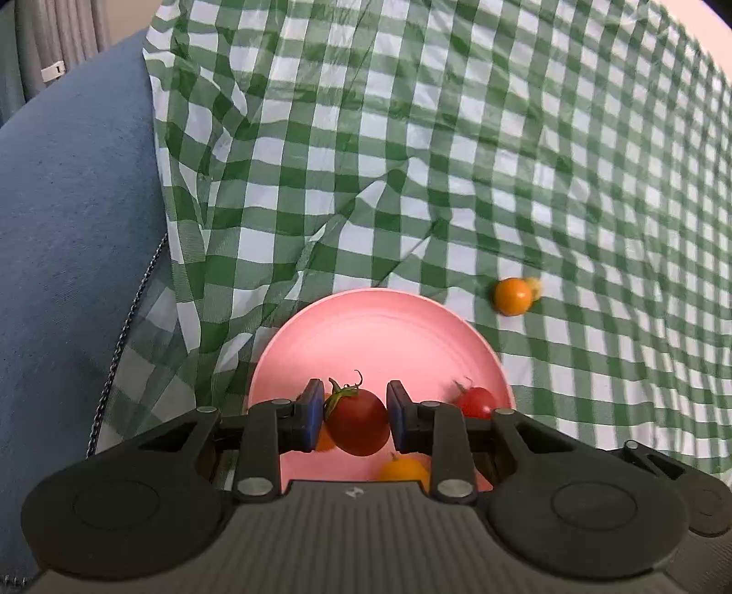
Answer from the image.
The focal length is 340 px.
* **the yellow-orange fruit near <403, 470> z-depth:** 19.7 cm
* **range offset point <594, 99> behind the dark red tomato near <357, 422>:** 21.5 cm
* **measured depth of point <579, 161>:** 38.6 cm
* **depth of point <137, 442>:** 6.8 cm
